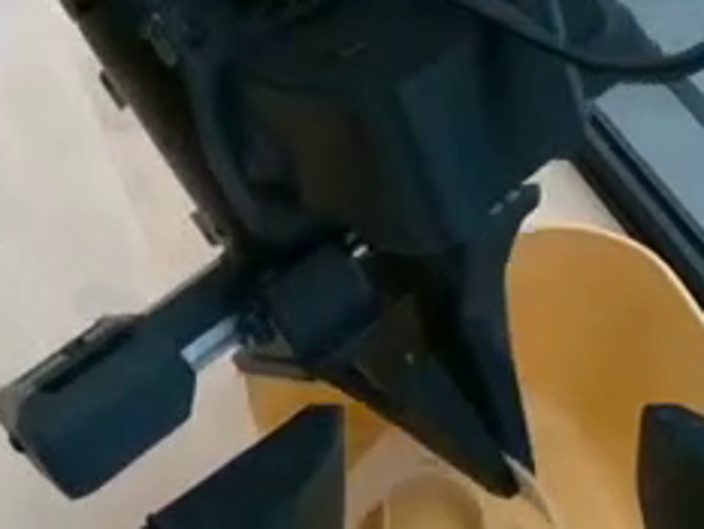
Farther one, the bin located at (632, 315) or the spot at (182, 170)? bin located at (632, 315)
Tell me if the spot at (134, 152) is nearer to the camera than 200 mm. no
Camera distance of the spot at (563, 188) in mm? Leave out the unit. 457
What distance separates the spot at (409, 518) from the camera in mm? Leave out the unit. 324
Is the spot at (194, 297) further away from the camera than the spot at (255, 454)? yes
